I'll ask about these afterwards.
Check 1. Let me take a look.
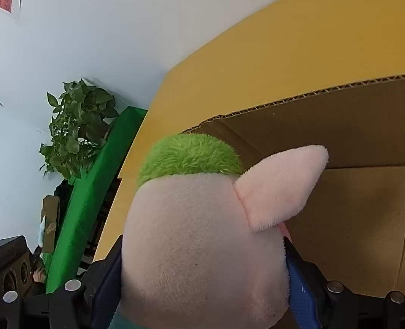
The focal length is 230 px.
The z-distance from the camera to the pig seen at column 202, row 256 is 76 mm.
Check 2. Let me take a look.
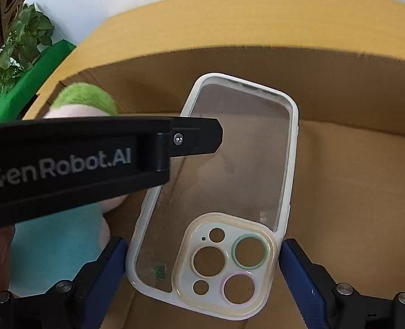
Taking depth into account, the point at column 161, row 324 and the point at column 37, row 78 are 1064 mm apart.
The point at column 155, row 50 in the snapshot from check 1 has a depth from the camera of 645 mm.
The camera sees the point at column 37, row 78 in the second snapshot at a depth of 779 mm.
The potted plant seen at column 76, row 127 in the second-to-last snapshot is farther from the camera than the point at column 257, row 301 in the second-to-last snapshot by 777 mm.
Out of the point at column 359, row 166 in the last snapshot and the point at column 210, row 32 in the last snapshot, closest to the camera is the point at column 359, row 166 in the last snapshot.
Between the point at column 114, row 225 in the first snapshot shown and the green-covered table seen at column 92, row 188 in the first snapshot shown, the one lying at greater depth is the green-covered table seen at column 92, row 188 in the first snapshot shown.
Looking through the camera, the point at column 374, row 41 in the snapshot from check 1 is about 171 mm away.
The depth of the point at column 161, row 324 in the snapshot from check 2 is 135 mm.
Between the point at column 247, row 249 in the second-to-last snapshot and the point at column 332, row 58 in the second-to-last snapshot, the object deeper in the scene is the point at column 332, row 58 in the second-to-last snapshot.
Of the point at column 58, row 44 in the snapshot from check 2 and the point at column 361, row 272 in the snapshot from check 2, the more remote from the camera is the point at column 58, row 44 in the snapshot from check 2.
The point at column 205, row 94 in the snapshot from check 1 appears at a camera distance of 406 mm.
